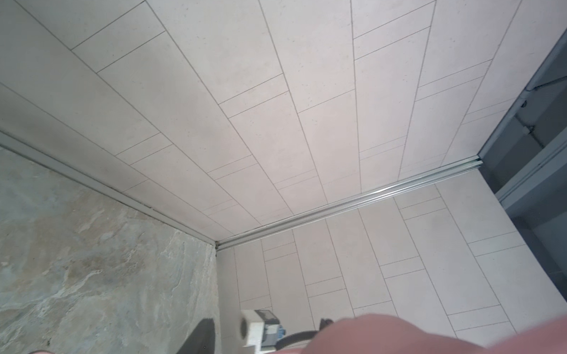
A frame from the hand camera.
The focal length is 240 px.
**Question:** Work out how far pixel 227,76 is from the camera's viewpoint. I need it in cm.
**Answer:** approx. 41.1 cm

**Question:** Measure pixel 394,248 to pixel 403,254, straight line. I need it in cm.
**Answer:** approx. 2.7 cm

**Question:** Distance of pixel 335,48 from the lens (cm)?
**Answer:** approx. 41.5 cm

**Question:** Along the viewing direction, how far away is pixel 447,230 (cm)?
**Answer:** approx. 76.7 cm

